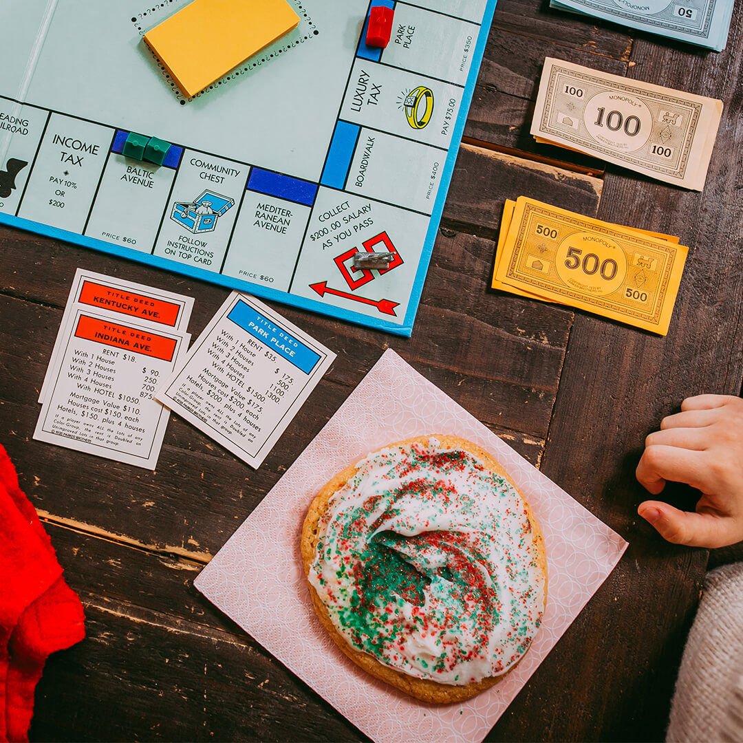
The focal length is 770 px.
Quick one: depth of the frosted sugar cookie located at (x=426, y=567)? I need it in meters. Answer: roughly 0.409 m
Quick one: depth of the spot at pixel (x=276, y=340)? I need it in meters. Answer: roughly 0.438 m
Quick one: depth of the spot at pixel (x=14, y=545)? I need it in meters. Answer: roughly 0.420 m
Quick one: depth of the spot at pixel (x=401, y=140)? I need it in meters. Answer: roughly 0.444 m
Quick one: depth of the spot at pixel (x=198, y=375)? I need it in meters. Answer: roughly 0.436 m
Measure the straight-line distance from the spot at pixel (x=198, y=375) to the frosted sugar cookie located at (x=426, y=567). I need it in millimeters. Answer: roughly 166 mm
